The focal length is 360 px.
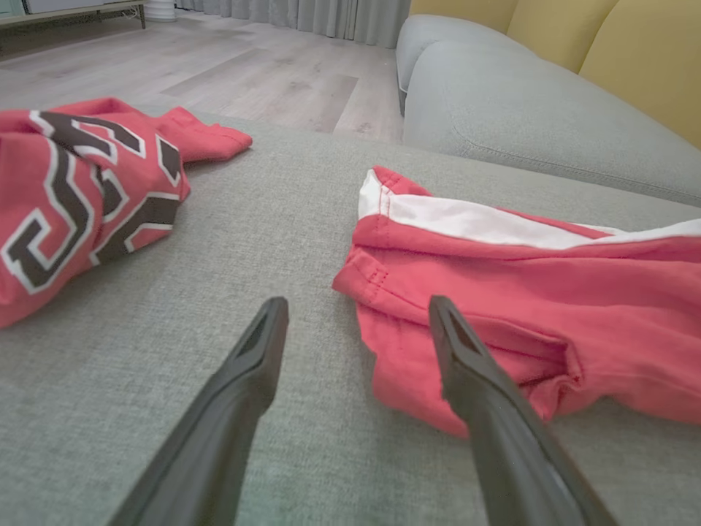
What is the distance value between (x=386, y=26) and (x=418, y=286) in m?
3.581

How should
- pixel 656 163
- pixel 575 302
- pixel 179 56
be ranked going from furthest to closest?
pixel 179 56
pixel 656 163
pixel 575 302

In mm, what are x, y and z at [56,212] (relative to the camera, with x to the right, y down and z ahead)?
(-100, -17, 122)

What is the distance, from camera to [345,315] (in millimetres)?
159

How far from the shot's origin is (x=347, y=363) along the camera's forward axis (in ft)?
0.463

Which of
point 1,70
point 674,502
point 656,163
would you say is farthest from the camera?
point 1,70

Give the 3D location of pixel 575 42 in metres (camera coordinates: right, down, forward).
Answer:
(0.876, -0.860, 1.376)

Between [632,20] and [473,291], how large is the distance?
1.446m

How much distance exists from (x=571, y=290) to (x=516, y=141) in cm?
43.3

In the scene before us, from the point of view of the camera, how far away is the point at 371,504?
0.106 metres

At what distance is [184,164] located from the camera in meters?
0.252

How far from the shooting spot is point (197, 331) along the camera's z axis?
0.144 metres

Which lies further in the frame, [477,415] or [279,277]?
[279,277]

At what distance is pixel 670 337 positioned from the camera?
0.468 ft

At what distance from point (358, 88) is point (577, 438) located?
2.070 m

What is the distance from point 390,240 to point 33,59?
7.168 feet

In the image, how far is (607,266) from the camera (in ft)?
0.535

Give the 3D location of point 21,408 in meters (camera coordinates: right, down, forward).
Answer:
(-0.110, 0.049, 0.115)

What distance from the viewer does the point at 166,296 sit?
0.156 metres

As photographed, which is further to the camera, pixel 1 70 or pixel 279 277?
pixel 1 70

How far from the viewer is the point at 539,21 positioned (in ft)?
5.762

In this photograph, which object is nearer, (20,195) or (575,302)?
(20,195)

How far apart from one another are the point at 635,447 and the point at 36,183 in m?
0.234
